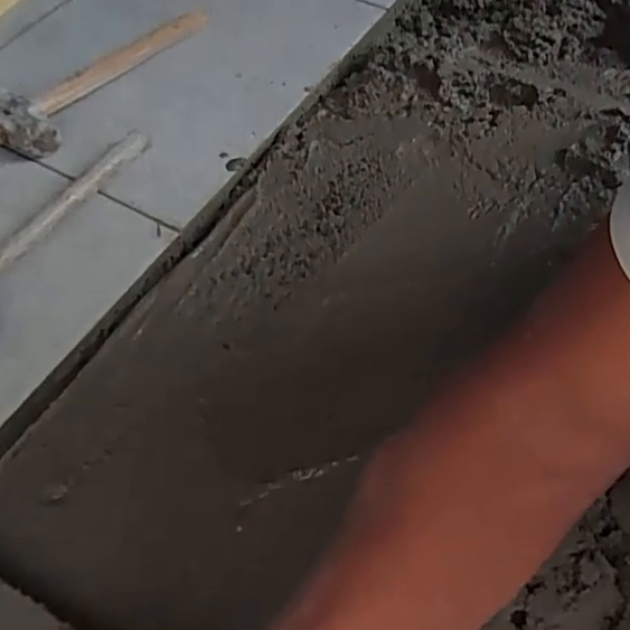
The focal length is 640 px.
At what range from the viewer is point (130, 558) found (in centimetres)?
49.2

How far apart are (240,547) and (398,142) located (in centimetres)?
40.0

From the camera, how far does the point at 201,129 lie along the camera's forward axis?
0.714m

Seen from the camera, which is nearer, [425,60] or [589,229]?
[589,229]

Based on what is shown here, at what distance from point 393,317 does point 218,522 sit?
0.203 m

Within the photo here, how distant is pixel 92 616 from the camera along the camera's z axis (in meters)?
0.474

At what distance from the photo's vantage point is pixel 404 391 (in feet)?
1.681

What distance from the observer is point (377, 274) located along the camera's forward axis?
57.1 cm

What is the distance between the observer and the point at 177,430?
0.547 metres

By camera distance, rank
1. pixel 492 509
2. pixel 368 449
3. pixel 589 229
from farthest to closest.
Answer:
pixel 589 229 → pixel 368 449 → pixel 492 509

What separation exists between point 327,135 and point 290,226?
4.94 inches

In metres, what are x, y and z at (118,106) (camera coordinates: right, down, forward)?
(-0.213, -0.231, 0.721)

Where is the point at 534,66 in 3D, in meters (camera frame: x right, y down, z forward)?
(0.252, -0.286, 0.688)

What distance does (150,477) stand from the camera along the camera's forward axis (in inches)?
20.79

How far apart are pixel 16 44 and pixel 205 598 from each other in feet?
2.366

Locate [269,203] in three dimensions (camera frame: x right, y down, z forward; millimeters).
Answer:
(-43, -112, 638)

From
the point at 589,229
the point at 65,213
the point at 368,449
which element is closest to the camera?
the point at 368,449

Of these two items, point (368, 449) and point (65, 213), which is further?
point (65, 213)

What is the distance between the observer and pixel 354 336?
54.9cm

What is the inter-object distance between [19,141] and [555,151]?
0.561 metres

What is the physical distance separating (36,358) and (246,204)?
227 mm

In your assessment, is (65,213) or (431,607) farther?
(65,213)

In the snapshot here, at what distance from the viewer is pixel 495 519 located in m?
0.297
